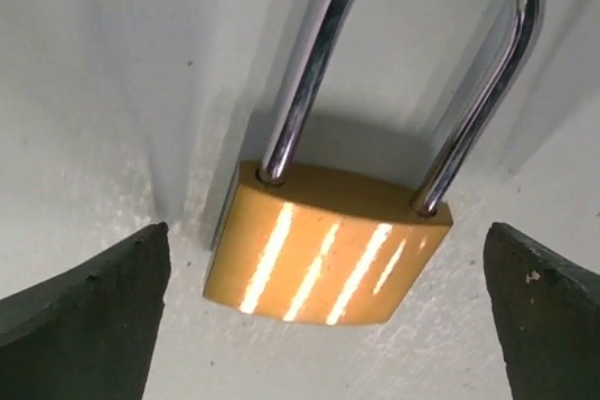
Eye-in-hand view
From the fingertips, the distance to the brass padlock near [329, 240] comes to 1.1 centimetres.
